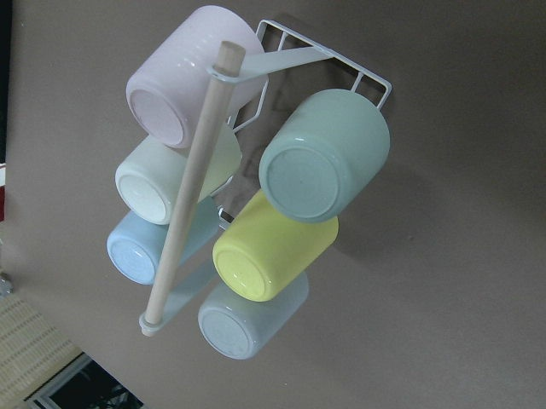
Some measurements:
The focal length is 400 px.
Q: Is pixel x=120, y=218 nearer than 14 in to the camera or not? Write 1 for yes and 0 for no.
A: 0
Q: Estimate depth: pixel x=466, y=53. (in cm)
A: 30.6 cm
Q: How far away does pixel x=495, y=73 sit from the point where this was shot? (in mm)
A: 303 mm
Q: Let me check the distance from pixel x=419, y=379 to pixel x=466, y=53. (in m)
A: 0.340 m
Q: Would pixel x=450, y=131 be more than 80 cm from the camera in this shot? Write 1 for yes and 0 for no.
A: 0
